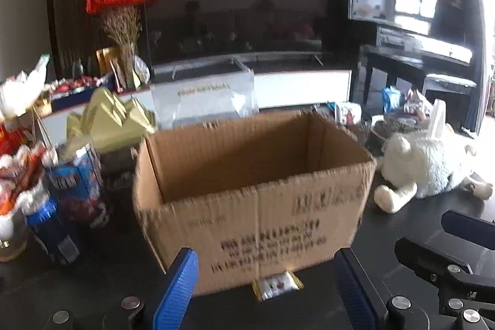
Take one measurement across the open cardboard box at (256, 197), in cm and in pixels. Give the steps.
Actual size ≈ 20.2 cm
Opposite edges: (243, 117), (269, 276)
Apparent size = √((269 − 243)² + (276 − 117)²) = 161 px
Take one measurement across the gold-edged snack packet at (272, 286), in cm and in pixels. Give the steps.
Actual size ≈ 5.6 cm
Opposite edges: (254, 292), (298, 278)
Apparent size = √((298 − 254)² + (292 − 278)²) = 46 px
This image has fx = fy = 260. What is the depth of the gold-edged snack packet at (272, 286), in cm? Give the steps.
Depth = focal length × actual size / apparent size = 260 × 5.6 / 46 = 31.7 cm
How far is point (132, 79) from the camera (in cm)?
123.4
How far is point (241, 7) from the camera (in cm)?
130.5
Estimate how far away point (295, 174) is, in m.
0.407
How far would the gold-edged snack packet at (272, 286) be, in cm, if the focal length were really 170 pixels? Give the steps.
Depth = focal length × actual size / apparent size = 170 × 5.6 / 46 = 20.7 cm
